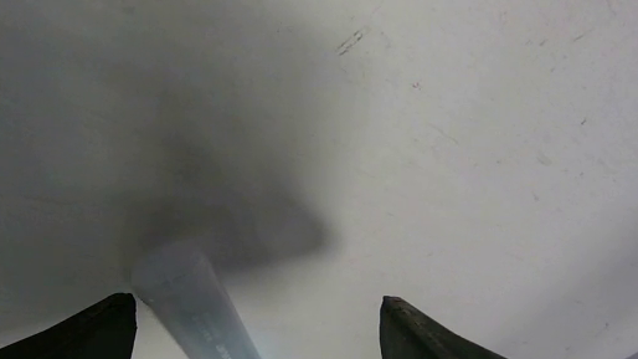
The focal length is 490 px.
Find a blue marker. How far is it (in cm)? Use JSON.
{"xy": [175, 280], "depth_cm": 14.3}
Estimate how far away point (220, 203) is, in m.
0.133
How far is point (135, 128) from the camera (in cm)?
10.6
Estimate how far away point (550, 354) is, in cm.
42.8
